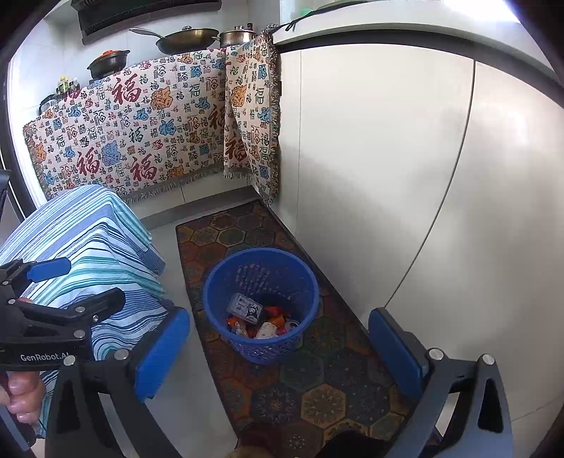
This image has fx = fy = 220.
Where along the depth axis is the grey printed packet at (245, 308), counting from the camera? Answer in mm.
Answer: 555 mm
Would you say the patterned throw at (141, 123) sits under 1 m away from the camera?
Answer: yes
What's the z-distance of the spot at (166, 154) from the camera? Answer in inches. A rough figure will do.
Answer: 29 in
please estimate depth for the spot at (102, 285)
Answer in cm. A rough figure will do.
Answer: 28 cm
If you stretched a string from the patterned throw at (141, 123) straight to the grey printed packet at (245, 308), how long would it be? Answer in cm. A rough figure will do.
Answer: 77 cm
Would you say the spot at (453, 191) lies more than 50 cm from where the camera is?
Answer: no
